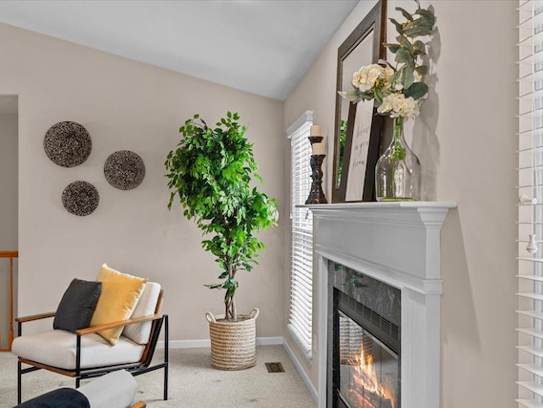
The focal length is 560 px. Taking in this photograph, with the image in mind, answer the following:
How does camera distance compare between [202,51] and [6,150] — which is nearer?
[202,51]

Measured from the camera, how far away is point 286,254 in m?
5.39

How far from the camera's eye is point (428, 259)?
1.82 meters

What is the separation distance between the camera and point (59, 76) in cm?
530

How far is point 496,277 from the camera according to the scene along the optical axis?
1488 mm

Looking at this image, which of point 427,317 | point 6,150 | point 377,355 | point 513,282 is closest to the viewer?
point 513,282

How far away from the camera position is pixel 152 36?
452 centimetres

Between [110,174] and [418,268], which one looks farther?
[110,174]

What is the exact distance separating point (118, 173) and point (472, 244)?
423cm

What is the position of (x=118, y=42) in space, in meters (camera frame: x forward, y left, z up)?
(4.93, 1.34, 1.42)

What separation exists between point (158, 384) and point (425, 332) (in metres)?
2.96

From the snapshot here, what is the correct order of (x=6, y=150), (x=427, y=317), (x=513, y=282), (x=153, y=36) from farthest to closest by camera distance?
(x=6, y=150), (x=153, y=36), (x=427, y=317), (x=513, y=282)

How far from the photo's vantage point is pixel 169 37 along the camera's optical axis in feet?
14.5

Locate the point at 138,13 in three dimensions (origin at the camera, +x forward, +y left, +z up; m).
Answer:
(4.05, 0.96, 1.37)

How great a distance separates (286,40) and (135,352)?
2.31 m

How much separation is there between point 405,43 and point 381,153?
0.57 meters

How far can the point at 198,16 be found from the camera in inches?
149

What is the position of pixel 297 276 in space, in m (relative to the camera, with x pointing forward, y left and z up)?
(4.86, -0.22, -0.63)

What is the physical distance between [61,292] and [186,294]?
3.83 ft

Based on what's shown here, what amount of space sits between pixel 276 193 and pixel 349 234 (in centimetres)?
290

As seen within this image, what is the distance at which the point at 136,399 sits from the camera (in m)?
3.94

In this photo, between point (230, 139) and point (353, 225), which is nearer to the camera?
point (353, 225)

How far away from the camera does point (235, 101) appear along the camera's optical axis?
551 centimetres
